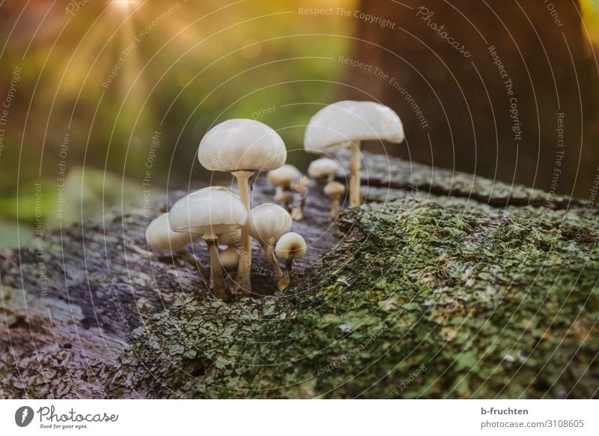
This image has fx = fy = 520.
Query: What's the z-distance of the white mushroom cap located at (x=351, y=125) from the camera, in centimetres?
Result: About 23.1 cm from the camera.
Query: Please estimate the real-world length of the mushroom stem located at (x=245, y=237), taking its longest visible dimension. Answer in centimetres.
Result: Best guess, 4.9 cm.
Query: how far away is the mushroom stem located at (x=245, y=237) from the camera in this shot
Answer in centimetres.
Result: Looks like 20.6 cm.
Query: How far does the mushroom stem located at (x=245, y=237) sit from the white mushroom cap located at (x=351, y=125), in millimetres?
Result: Close to 70 mm.
